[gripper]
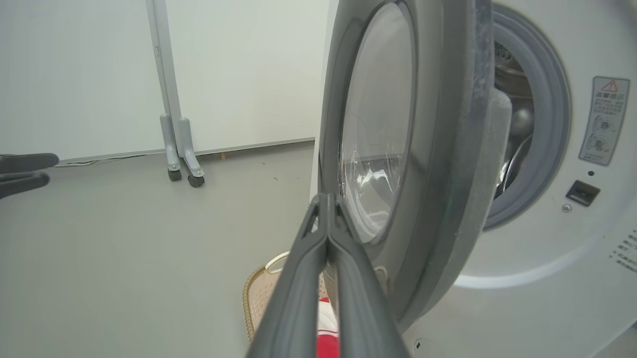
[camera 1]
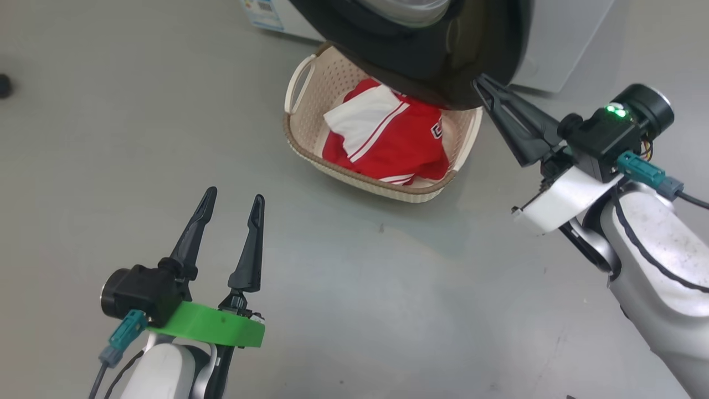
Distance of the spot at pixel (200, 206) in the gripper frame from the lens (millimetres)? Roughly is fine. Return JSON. {"estimate_mm": 963}
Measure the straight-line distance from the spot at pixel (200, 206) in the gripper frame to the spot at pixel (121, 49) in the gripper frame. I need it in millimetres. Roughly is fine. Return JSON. {"estimate_mm": 718}
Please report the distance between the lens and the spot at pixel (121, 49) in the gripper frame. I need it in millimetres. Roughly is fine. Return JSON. {"estimate_mm": 949}
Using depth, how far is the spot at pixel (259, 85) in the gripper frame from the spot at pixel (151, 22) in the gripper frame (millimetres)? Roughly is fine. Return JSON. {"estimate_mm": 482}
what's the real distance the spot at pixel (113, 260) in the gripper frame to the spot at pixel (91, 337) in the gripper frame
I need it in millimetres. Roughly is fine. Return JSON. {"estimate_mm": 247}
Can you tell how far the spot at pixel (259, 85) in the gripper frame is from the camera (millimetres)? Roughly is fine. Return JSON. {"estimate_mm": 1192}
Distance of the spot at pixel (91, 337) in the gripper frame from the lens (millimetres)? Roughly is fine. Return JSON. {"estimate_mm": 501}
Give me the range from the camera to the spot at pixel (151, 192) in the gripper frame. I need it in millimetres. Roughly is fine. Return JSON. {"estimate_mm": 1027}
